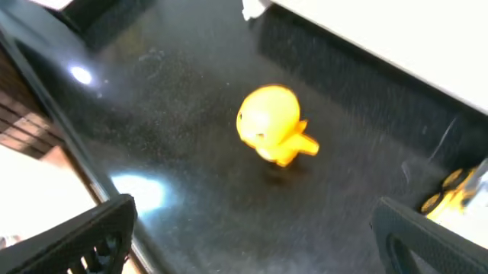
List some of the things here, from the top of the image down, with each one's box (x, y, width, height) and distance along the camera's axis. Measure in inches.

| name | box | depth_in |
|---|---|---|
| yellow rubber duck | [236, 85, 83, 82] | 9.7 |
| yellow black toy | [420, 168, 57, 53] | 10.6 |

